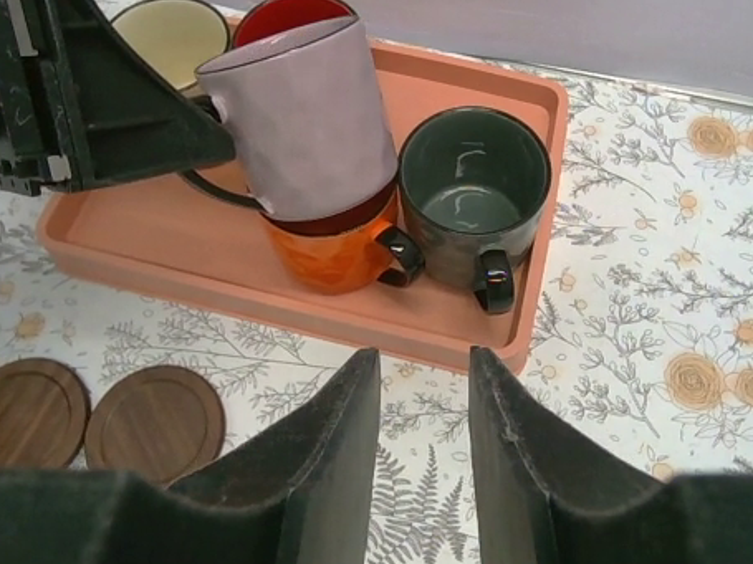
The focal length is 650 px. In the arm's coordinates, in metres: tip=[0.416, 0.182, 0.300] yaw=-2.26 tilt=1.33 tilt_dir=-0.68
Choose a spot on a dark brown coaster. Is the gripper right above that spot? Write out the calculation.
Dark brown coaster: at (158, 427)
Where the gripper would land: (439, 508)
Gap right in the image ≈ -0.182 m
Gap up in the image ≈ 0.048 m
Image right, in the arm's axes = (cos(yaw), sin(yaw)) = (cos(-2.26), sin(-2.26)) = (-0.636, -0.772)
Image up, in the arm's axes = (-sin(yaw), cos(yaw)) = (0.772, -0.636)
Move = gap right · image right + gap up · image up = -0.182 · (-0.636, -0.772) + 0.048 · (0.772, -0.636) = (0.153, 0.110) m
New position = tip + move = (0.416, 0.182) + (0.153, 0.110) = (0.569, 0.292) m
Length of the move = √(0.153² + 0.110²) = 0.188 m
Lined up (within 0.02 m)? 0.188 ≥ 0.02, so no
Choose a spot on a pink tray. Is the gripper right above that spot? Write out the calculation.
Pink tray: at (161, 238)
Where the gripper would land: (439, 508)
Gap right in the image ≈ -0.199 m
Gap up in the image ≈ 0.180 m
Image right, in the arm's axes = (cos(yaw), sin(yaw)) = (cos(-2.26), sin(-2.26)) = (-0.636, -0.772)
Image up, in the arm's axes = (-sin(yaw), cos(yaw)) = (0.772, -0.636)
Move = gap right · image right + gap up · image up = -0.199 · (-0.636, -0.772) + 0.180 · (0.772, -0.636) = (0.266, 0.039) m
New position = tip + move = (0.416, 0.182) + (0.266, 0.039) = (0.682, 0.221) m
Length of the move = √(0.266² + 0.039²) = 0.269 m
Lined up (within 0.02 m)? 0.269 ≥ 0.02, so no
